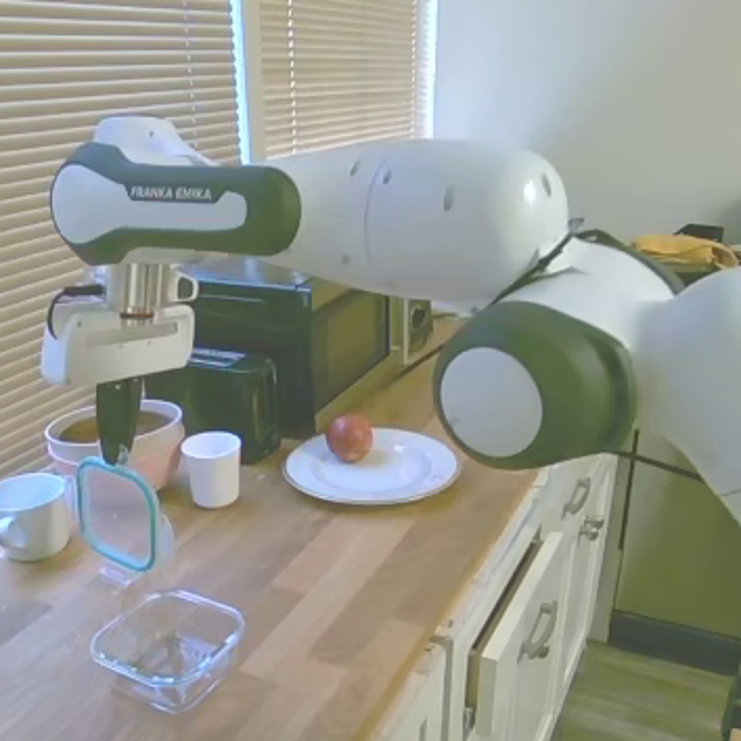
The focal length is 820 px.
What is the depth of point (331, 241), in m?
0.58
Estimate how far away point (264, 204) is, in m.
0.58
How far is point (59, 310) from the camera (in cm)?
78.4
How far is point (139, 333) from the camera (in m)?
0.87
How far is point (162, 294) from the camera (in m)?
0.84
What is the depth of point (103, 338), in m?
0.83
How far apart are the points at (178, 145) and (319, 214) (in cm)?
24.4
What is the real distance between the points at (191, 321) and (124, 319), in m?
0.11
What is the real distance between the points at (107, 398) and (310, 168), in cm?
38.3
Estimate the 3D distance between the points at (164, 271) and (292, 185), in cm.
28.3
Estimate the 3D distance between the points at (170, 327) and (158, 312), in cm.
3.4
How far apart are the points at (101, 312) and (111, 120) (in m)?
0.18
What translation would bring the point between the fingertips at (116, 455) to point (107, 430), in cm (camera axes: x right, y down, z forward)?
-0.5, -2.7, -2.1
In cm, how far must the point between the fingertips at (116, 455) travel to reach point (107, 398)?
7.2
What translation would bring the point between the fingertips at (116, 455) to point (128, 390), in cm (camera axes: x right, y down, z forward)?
1.9, -6.9, -3.2
